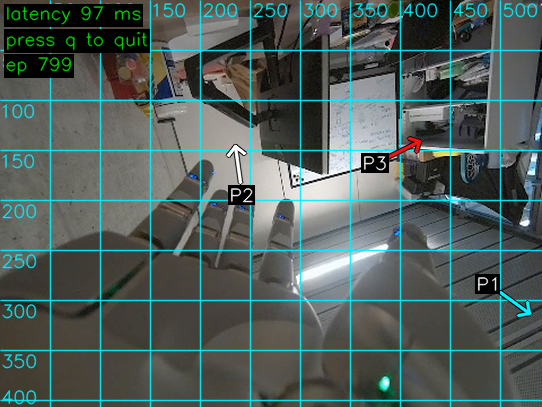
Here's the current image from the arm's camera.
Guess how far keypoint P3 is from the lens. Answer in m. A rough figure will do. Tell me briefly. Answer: In camera coordinates, keypoint P3 has a depth of 2.4 m.
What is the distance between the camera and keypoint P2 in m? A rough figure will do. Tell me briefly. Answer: The depth of keypoint P2 is 2.4 m.
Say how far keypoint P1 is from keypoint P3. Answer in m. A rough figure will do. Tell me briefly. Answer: Measured in 3D, the distance from keypoint P1 to keypoint P3 is 1.5 m.
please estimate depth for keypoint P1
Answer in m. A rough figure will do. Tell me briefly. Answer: From the lens, keypoint P1 is about 1.4 m away.
